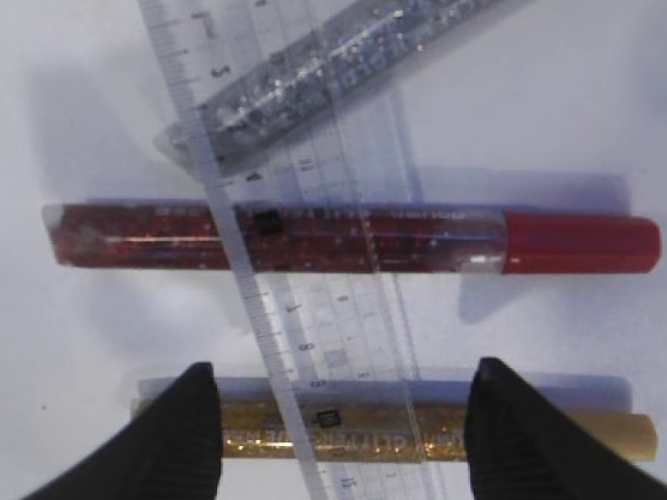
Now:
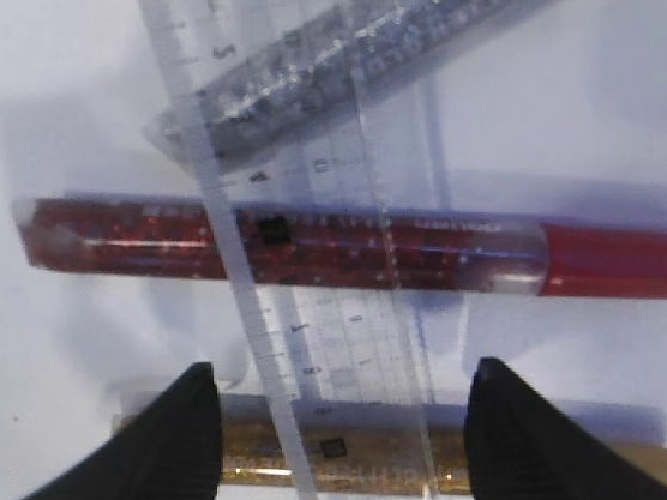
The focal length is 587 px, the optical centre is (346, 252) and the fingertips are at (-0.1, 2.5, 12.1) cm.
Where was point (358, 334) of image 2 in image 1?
[345, 312]
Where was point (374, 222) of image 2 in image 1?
[355, 213]
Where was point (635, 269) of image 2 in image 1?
[583, 246]
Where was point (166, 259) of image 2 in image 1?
[176, 252]
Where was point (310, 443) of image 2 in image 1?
[307, 414]
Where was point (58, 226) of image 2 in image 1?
[82, 226]
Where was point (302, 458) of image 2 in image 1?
[302, 429]
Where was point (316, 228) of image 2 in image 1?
[305, 220]
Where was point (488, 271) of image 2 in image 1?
[456, 253]
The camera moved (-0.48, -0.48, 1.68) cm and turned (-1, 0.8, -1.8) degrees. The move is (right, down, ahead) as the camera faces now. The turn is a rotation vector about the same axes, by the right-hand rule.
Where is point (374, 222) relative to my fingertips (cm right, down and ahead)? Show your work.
In image 1: (355, 213)
Lens distortion: small
Corrected for the turn = (355, 213) rotated by (1, -0.8, 1.8) degrees = (348, 203)
Shift in x = 348 - 374 = -26 px
Pixels from centre = 348 - 346 = 2 px
Depth = (focal length * move right - pixels from centre * move ahead) / shift = (587 * (-0.48) - 2 * 1.68) / (-26) = (-281.76 - 3.36) / (-26) = -285.12 / (-26) = 11.0 cm
Right of the camera = (x - centre x) * depth / focal length = (374 - 346) * 11.0 / 587 = 0.5 cm
Down from the camera = (y - centre y) * depth / focal length = (222 - 252) * 11.0 / 587 = -0.6 cm
From the fingertips = (right, down, depth) - fingertips = (0.5, -0.6, 11.0) - (-0.1, 2.5, 12.1) = (0.6, -3.1, -1.1) cm
If I closed now, would that point be between the fingertips? no
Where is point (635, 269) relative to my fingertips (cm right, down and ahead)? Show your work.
In image 1: (583, 246)
Lens distortion: small
Corrected for the turn = (583, 246) rotated by (1, -0.8, 1.8) degrees = (574, 243)
Shift in x = 574 - 635 = -61 px
Pixels from centre = 574 - 346 = 228 px
Depth = (focal length * move right - pixels from centre * move ahead) / shift = (587 * (-0.48) - 228 * 1.68) / (-61) = (-281.76 - 383.04) / (-61) = -664.8 / (-61) = 10.9 cm
Right of the camera = (x - centre x) * depth / focal length = (635 - 346) * 10.9 / 587 = 5.4 cm
Down from the camera = (y - centre y) * depth / focal length = (269 - 252) * 10.9 / 587 = 0.3 cm
From the fingertips = (right, down, depth) - fingertips = (5.4, 0.3, 10.9) - (-0.1, 2.5, 12.1) = (5.5, -2.2, -1.2) cm
If I closed now, would that point be between the fingertips? no
